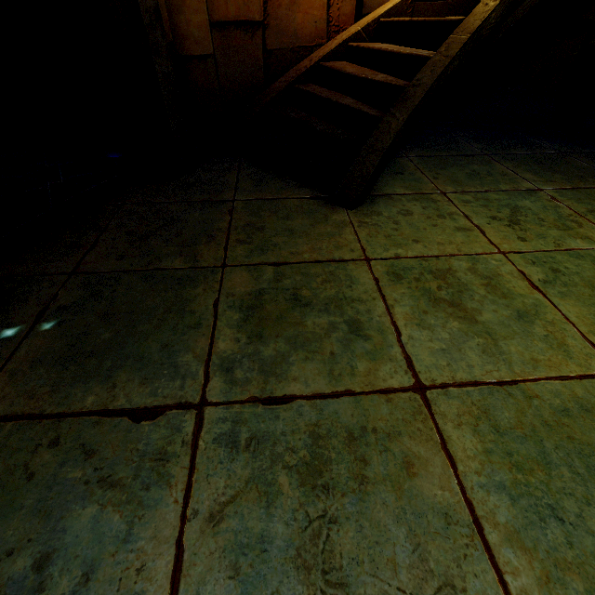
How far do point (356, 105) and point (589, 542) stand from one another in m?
3.82

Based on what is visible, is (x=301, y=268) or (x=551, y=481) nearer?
(x=551, y=481)

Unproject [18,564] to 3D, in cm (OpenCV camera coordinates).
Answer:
(-99, 95, 105)

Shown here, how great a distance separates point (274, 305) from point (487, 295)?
147 cm

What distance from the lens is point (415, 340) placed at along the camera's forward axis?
1.77 meters

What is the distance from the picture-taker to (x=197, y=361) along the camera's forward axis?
1667mm

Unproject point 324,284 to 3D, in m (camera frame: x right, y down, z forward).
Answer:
(0.20, -0.09, 2.13)

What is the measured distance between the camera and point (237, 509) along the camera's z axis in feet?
3.84

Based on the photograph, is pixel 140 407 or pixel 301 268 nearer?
pixel 140 407

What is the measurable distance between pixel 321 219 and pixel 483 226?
1.49 m

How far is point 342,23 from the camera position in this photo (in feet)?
14.0

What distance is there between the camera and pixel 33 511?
3.82ft

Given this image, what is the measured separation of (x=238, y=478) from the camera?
4.10 feet

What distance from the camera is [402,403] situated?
58.6 inches

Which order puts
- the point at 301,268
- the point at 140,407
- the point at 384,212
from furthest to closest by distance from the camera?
the point at 384,212 → the point at 301,268 → the point at 140,407

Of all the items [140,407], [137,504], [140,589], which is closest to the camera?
[140,589]

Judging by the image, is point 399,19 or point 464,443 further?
point 399,19

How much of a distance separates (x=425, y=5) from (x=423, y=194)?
260 cm

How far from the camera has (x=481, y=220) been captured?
9.18 feet

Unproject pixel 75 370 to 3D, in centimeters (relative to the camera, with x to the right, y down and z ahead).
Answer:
(-121, 40, 162)

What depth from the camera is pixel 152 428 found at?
1398 mm

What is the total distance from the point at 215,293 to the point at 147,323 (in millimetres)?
465

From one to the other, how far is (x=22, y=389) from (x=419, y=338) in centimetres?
218
